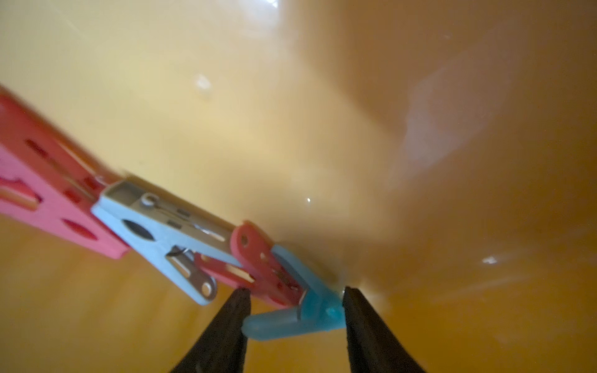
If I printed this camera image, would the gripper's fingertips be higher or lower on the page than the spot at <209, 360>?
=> The gripper's fingertips are higher in the camera image.
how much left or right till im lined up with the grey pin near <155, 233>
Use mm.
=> Just about 54 mm left.
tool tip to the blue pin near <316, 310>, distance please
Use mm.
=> I'd put it at 9 mm.
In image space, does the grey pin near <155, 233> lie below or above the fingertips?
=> In the picture, the grey pin near <155, 233> is above the fingertips.
